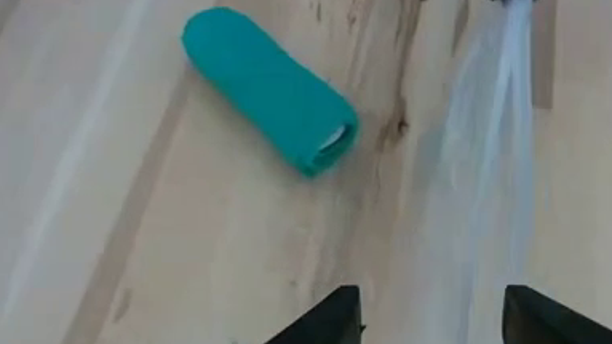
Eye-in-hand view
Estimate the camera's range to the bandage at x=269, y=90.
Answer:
29.1cm.
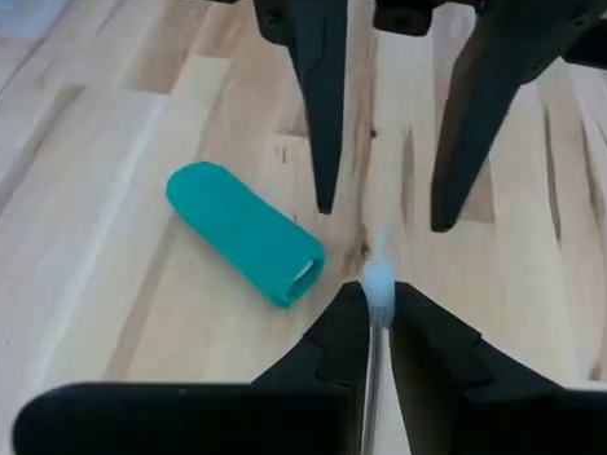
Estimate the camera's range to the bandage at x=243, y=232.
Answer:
25.3cm.
